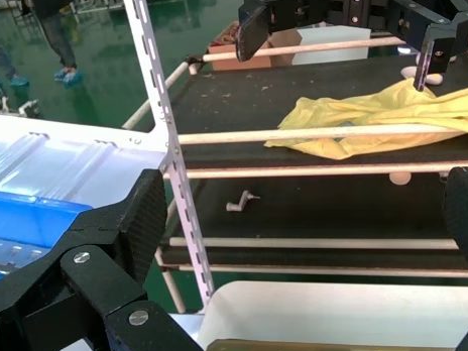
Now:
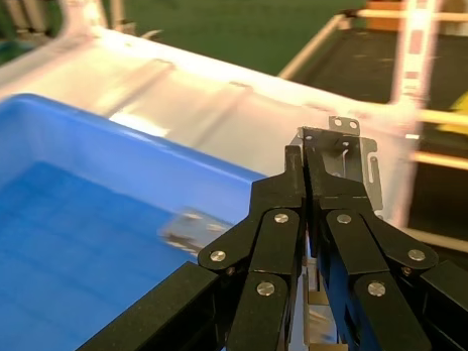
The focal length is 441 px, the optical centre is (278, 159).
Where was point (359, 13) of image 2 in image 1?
[204, 58]
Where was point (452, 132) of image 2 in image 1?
[275, 146]
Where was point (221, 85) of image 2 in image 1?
[21, 136]
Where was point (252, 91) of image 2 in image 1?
[48, 137]
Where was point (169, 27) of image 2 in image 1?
[48, 97]
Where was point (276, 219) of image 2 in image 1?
moved
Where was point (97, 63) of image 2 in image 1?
out of view
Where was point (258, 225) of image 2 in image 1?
on the gripper
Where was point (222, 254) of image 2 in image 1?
on the gripper
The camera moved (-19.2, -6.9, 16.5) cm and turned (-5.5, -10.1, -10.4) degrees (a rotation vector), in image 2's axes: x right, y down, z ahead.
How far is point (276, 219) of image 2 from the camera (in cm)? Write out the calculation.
Match in image 1: it moved, so can't triangulate
Depth by eye ≈ 12.1 cm
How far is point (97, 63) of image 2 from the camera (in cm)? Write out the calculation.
Match in image 1: out of view, so can't triangulate
Depth by eye ≈ 60.4 cm
